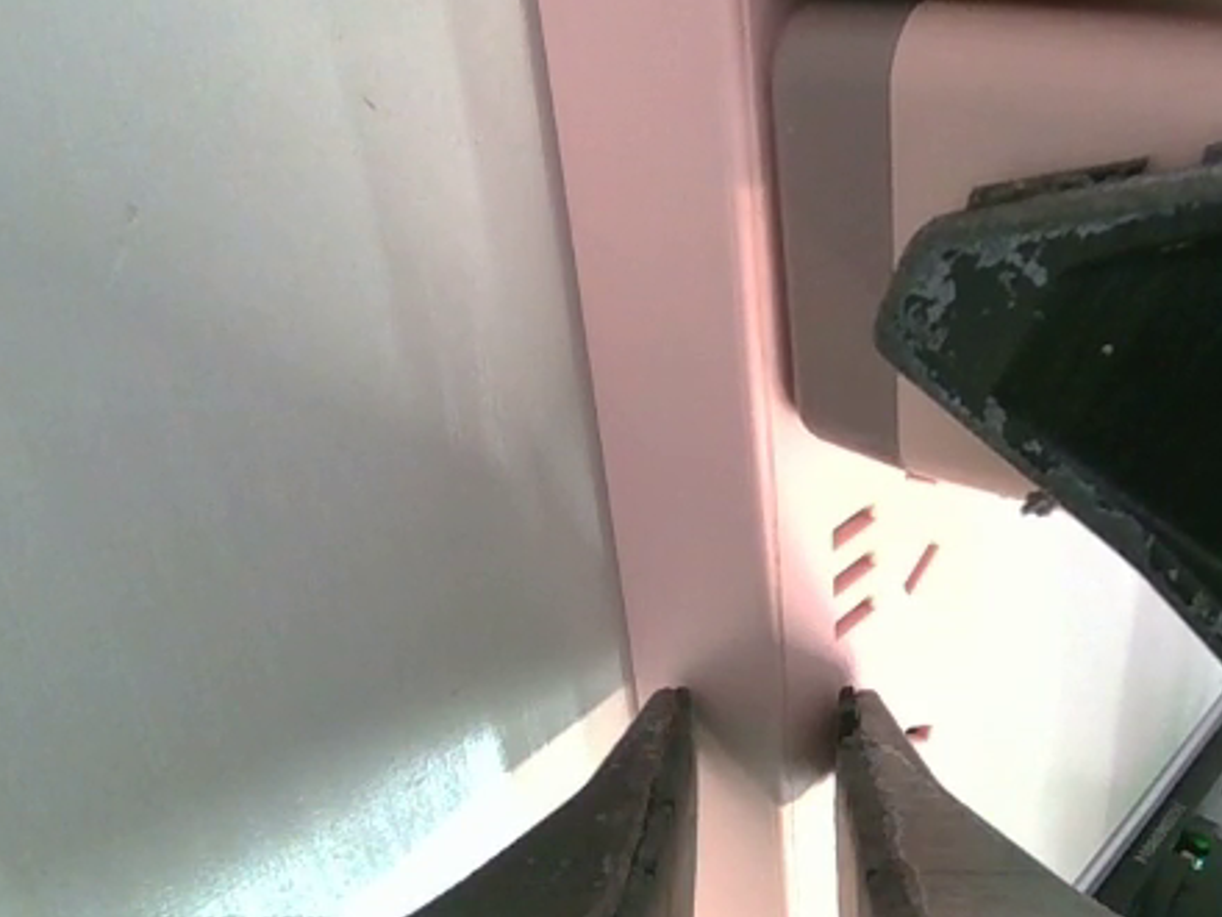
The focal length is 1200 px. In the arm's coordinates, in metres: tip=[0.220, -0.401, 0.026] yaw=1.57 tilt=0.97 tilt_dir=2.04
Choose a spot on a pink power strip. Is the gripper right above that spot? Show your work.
Pink power strip: at (692, 320)
Going straight down, the gripper lands at: (650, 662)
Error right in the image ≈ -0.010 m (measured parallel to the ground, though from here the point appears right of the landing spot)
Error up in the image ≈ 0.053 m
Image right, in the arm's axes = (cos(yaw), sin(yaw)) = (cos(1.57), sin(1.57)) = (0.001, 1.000)
Image up, in the arm's axes = (-sin(yaw), cos(yaw)) = (-1.000, 0.001)
Move = error right * image right + error up * image up = -0.010 * (0.001, 1.000) + 0.053 * (-1.000, 0.001) = (-0.053, -0.010) m
Goal = tip + move = (0.220, -0.401) + (-0.053, -0.010) = (0.167, -0.411) m
Length of the move = sqrt((-0.053)^2 + (-0.010)^2) = 0.054 m
Lined up (within 0.02 m)? 0.054 >= 0.02, so no
